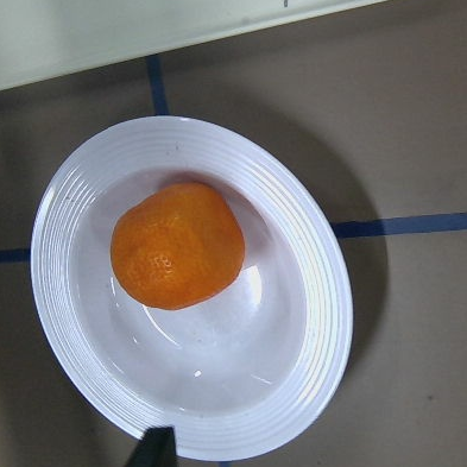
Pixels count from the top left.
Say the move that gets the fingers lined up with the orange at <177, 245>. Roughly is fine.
Left 0.08 meters, then up 0.04 meters.
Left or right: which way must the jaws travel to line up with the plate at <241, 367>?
Left.
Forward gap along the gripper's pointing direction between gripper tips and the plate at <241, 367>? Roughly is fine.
Approximately 0.20 meters.
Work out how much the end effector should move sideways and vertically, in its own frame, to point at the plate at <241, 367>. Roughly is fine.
Left 0.05 meters, then down 0.05 meters.
